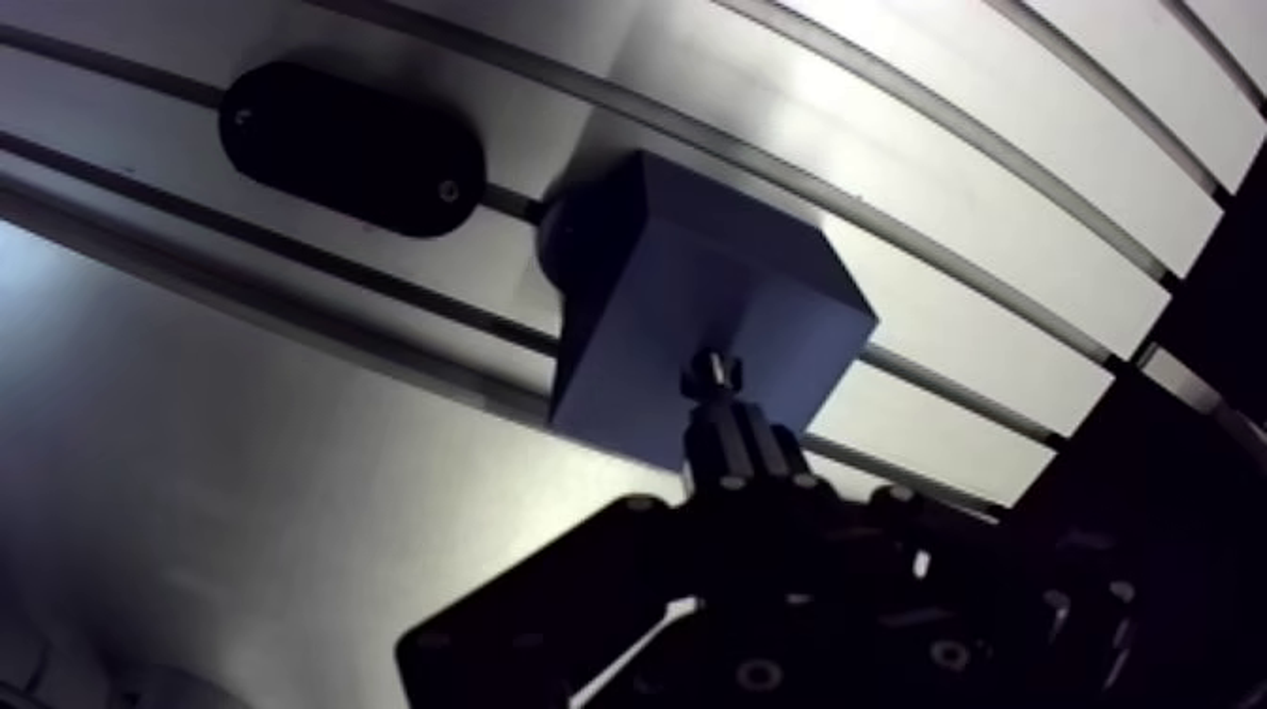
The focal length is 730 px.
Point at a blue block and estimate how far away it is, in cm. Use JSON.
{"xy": [689, 268], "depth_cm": 19.6}
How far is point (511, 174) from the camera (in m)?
0.251
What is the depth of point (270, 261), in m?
0.270
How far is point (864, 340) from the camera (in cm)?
20.6
